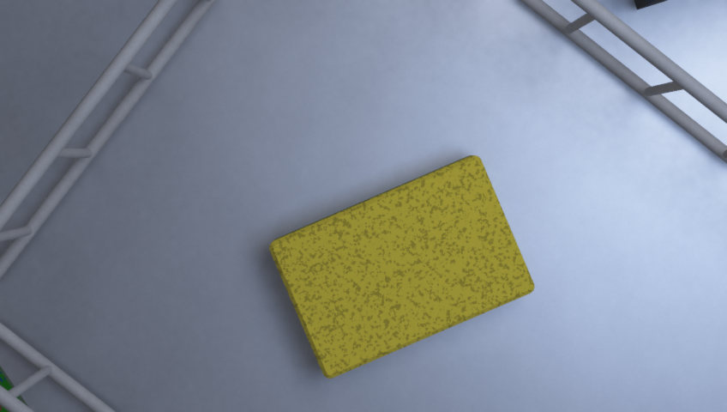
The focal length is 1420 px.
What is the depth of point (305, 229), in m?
0.690
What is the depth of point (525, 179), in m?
0.713
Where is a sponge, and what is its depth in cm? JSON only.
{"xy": [401, 266], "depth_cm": 68.9}
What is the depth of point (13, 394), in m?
0.629
